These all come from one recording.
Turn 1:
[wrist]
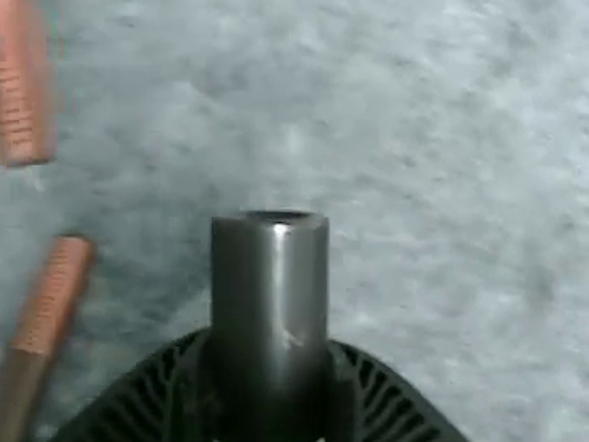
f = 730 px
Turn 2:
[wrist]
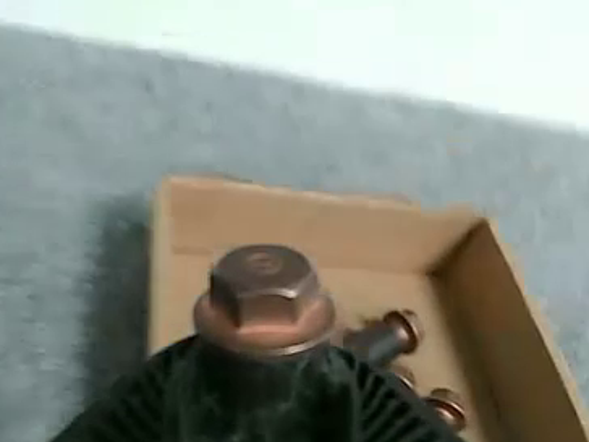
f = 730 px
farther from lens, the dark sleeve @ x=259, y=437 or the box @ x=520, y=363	The box
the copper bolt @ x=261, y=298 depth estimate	0.106 meters
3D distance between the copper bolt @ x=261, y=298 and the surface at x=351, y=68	0.368 meters
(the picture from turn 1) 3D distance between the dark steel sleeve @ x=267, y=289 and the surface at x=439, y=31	0.133 meters
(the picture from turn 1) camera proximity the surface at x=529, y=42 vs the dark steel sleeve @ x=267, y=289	The dark steel sleeve @ x=267, y=289
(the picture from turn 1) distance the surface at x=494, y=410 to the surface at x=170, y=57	0.124 meters
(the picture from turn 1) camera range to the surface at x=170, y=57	0.202 meters
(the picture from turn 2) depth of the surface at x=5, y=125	0.365 meters
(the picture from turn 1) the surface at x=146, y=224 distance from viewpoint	0.178 meters
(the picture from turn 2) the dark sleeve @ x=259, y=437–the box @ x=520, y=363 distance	0.215 meters
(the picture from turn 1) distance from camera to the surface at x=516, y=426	0.165 meters
